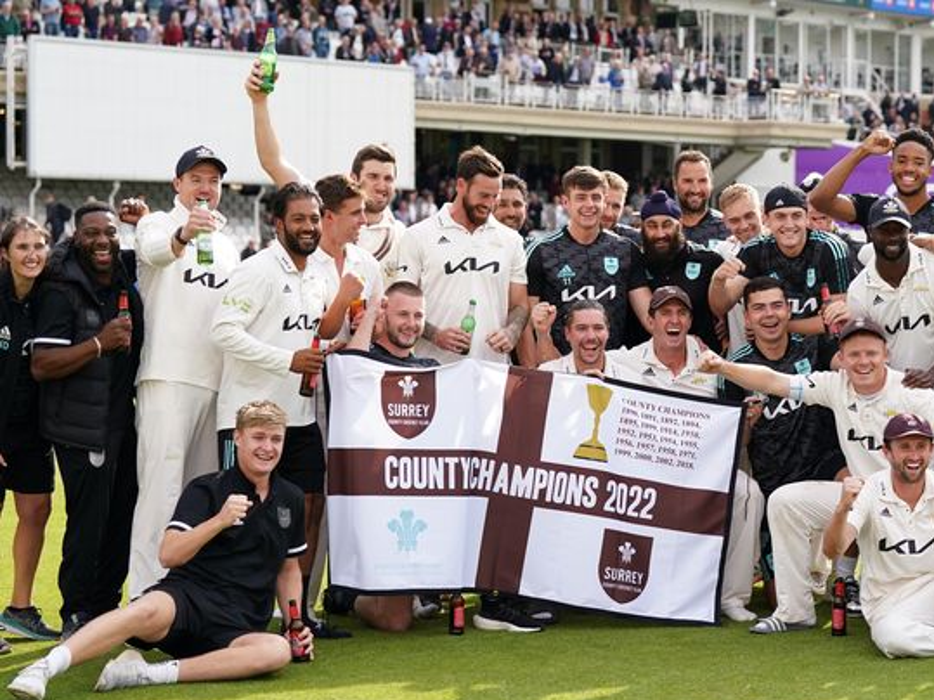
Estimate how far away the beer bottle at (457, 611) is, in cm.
817.2
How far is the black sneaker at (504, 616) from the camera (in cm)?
825.8
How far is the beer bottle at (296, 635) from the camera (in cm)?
735.2
